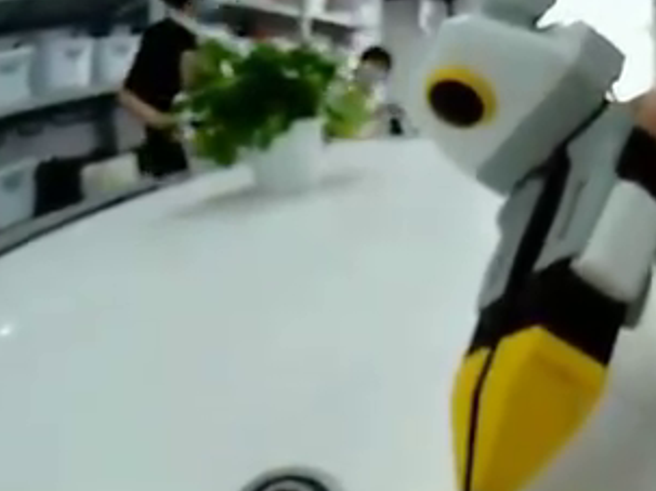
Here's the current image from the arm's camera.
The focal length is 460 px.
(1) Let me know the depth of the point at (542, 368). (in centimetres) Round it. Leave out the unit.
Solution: 10
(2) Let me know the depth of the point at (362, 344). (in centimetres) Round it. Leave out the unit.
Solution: 27
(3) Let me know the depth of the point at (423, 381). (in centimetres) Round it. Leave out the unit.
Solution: 22
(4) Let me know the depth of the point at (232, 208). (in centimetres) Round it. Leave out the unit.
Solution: 78
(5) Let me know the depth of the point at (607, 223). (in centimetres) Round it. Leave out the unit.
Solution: 11
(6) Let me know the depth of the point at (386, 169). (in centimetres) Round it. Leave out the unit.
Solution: 97
